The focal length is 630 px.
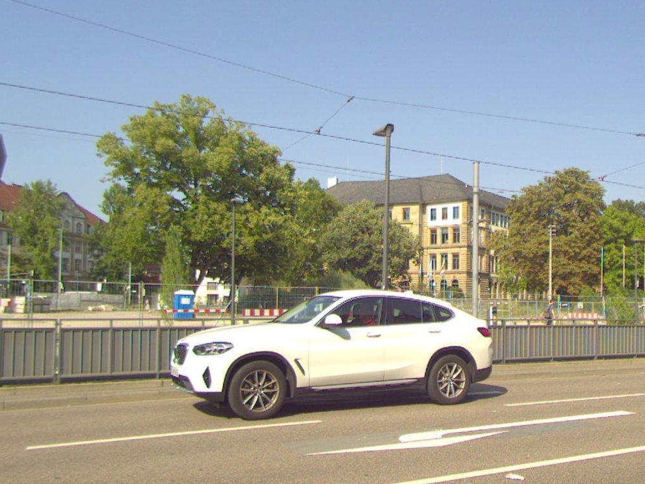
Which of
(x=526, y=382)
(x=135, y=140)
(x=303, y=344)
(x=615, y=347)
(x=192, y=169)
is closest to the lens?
(x=303, y=344)

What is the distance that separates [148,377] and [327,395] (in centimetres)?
295

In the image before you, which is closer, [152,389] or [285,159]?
[152,389]

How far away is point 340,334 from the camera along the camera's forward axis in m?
8.35

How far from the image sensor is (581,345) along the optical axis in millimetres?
14293

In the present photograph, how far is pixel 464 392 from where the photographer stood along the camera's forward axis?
8.95 meters

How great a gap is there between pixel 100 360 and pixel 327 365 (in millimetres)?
3988

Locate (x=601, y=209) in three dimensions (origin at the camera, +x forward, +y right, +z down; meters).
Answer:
(74.56, 34.54, -3.96)

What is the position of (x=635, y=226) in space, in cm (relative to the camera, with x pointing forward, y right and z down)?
(7198, 3774, -191)

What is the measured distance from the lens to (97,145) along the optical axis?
6403 cm

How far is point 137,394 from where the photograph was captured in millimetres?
9806

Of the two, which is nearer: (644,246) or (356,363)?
(356,363)

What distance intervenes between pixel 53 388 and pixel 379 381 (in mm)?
4825

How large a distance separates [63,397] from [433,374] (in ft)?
17.3

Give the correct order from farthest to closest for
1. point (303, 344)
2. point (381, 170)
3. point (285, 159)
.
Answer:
point (285, 159), point (381, 170), point (303, 344)

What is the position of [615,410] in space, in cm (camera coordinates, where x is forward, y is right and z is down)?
(773, 384, 211)

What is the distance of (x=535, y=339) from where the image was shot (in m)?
13.7

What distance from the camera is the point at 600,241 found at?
247 ft

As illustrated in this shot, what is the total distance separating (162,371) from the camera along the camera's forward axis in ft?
35.5

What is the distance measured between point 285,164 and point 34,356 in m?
65.5

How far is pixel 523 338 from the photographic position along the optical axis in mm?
13537

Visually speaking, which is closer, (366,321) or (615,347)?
(366,321)

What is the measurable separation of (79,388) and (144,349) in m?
1.09
